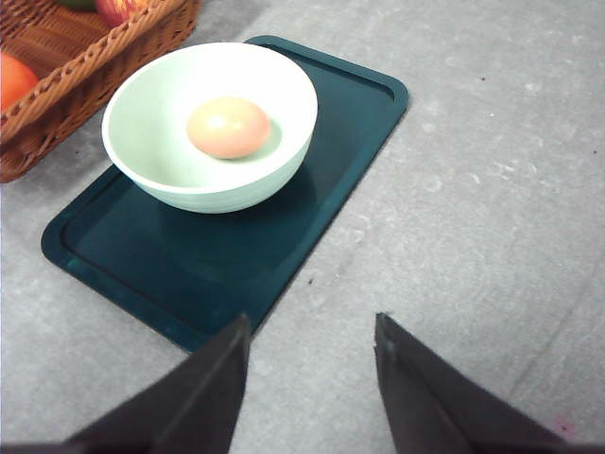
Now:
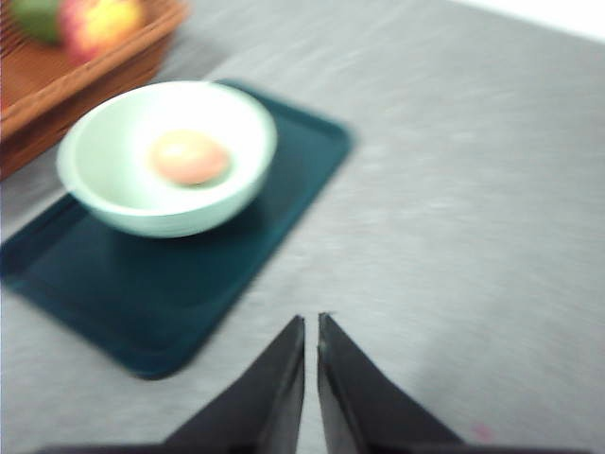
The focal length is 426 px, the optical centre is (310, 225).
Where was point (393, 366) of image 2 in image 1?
[460, 349]
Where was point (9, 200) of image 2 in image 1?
[56, 173]
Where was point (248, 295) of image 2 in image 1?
[304, 272]
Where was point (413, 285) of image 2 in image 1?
[480, 260]
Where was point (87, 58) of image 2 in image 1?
[123, 17]
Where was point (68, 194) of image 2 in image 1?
[114, 166]
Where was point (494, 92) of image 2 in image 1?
[569, 34]
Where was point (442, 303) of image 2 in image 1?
[513, 279]
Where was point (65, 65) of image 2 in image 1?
[99, 26]
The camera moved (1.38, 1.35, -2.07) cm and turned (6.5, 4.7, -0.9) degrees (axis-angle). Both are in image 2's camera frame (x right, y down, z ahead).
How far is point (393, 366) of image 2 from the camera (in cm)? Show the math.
In image 1: (460, 349)
Lens distortion: small
With the camera's turn undone = (460, 349) rotated by (-6.5, -4.7, 0.9) degrees = (425, 402)
Parallax in y = 402 - 366 = 36 px
Pixels from centre = 402 - 225 = 177 px
Depth = (focal length × move down - pixels from centre × move ahead) / parallax = (426 × 1.35 - 177 × (-2.07)) / 36 = (575.1 - (-366.39)) / 36 = 941.49 / 36 = 26.2 cm
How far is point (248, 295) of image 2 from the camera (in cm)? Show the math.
In image 1: (304, 272)
Lens distortion: small
With the camera's turn undone = (304, 272) rotated by (-6.5, -4.7, 0.9) degrees = (267, 322)
Parallax in y = 322 - 295 = 27 px
Pixels from centre = 322 - 225 = 97 px
Depth = (focal length × move down - pixels from centre × move ahead) / parallax = (426 × 1.35 - 97 × (-2.07)) / 27 = (575.1 - (-200.79)) / 27 = 775.89 / 27 = 28.7 cm
